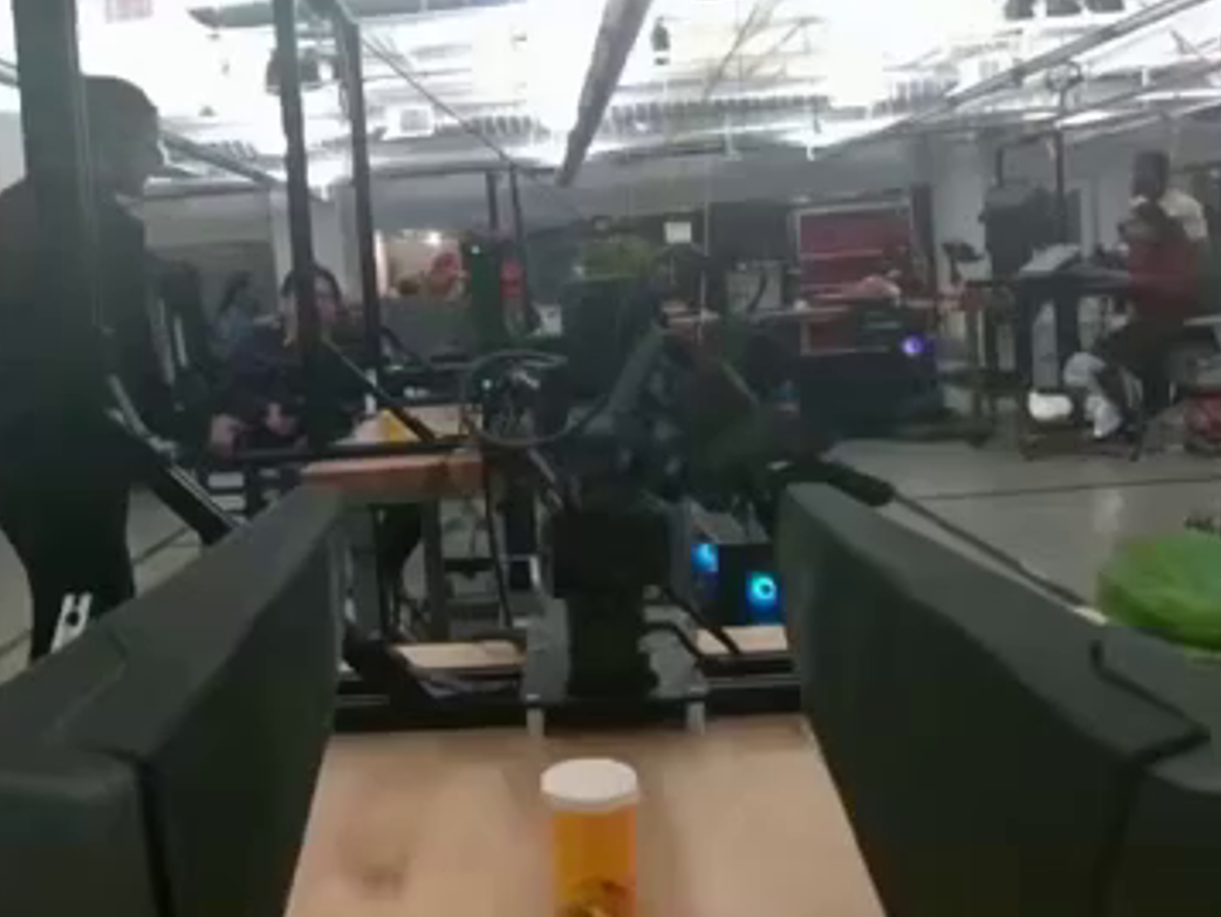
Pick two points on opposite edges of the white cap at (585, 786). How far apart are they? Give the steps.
Real span ≈ 4.5 cm
Edge pixels: (542, 786), (637, 786)
Span in the image = 637 - 542 = 95 px
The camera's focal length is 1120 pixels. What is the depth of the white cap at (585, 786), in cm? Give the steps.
Depth = focal length * real span / span in the image = 1120 * 4.5 / 95 = 53.1 cm
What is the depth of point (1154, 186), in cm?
472.2
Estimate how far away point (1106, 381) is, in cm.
473.5
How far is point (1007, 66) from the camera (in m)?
4.936
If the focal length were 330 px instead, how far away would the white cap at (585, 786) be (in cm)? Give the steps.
Depth = focal length * real span / span in the image = 330 * 4.5 / 95 = 15.6 cm
